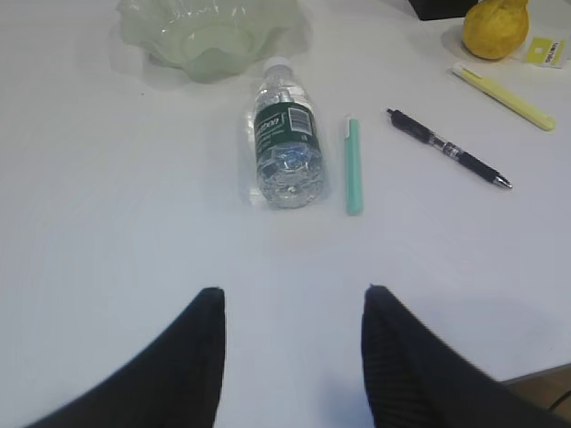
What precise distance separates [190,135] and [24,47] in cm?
28.8

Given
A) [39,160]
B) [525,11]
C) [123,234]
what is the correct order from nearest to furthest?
[123,234] → [39,160] → [525,11]

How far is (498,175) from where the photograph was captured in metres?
0.423

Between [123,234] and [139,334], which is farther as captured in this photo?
[123,234]

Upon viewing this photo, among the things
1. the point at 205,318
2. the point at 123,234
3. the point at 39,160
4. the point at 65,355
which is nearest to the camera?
the point at 205,318

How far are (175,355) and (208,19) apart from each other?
59.4cm

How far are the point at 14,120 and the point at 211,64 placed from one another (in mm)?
225

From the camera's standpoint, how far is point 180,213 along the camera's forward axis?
0.416m

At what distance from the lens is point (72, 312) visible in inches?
14.18

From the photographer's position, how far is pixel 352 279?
0.372m

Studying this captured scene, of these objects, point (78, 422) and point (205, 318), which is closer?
point (78, 422)

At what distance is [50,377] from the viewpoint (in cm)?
33.1

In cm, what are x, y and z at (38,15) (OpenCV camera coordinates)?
(-34.4, -27.7, 62.5)

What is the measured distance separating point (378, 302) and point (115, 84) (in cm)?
50.9

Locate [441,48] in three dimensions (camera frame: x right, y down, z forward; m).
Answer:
(0.193, -0.205, 0.558)

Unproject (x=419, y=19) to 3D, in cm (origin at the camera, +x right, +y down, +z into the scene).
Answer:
(17.8, -25.7, 59.6)

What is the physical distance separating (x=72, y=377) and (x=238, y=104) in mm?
315

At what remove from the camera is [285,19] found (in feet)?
1.773

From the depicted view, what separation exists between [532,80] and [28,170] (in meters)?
0.553

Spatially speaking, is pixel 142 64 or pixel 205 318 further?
pixel 142 64

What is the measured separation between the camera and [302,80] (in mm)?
528

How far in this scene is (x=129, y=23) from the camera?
0.520 metres

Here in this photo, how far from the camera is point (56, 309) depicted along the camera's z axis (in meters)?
0.363
